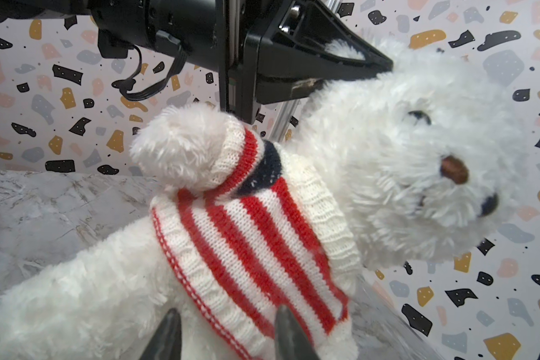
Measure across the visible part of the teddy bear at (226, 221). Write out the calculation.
Actual size ≈ 15.9 cm
Edges: (133, 143), (351, 326)
Size in pixels = √((351 - 133)² + (326 - 143)²) = 285 px
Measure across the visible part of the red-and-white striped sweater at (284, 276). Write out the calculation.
Actual size ≈ 10.1 cm
Edges: (213, 182), (328, 334)
Size in pixels = √((328 - 213)² + (334 - 182)²) = 191 px
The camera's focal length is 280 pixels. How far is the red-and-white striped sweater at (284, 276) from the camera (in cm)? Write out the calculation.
Depth = focal length × actual size / size in pixels = 280 × 10.1 / 191 = 14.8 cm
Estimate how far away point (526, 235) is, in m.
0.466
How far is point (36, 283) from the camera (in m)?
0.133
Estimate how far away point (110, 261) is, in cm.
14.0
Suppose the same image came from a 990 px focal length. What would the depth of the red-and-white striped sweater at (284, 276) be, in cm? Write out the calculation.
Depth = focal length × actual size / size in pixels = 990 × 10.1 / 191 = 52.4 cm
